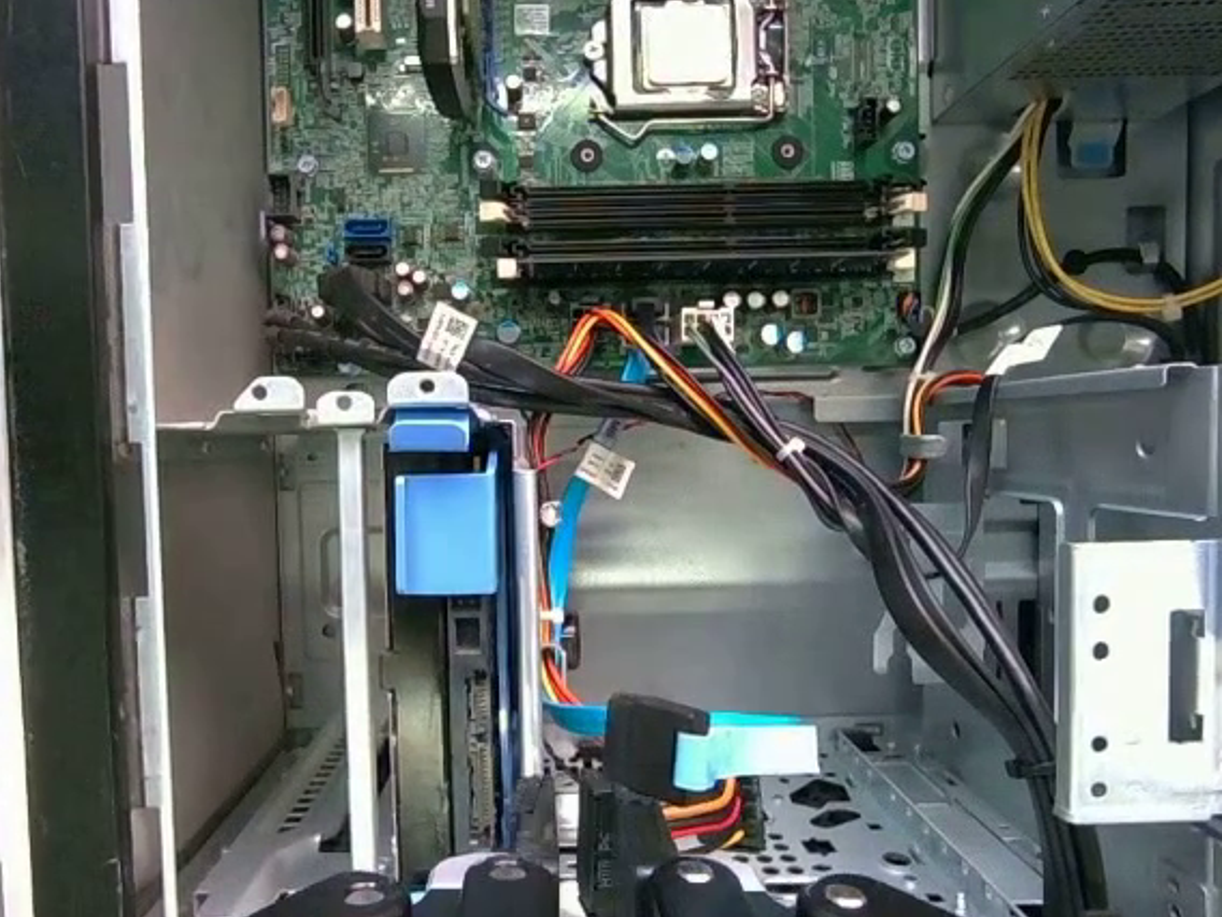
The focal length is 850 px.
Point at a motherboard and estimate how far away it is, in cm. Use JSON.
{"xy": [665, 136], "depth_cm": 31.5}
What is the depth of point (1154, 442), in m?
0.198
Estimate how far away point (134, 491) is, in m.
0.172
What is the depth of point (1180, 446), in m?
0.190
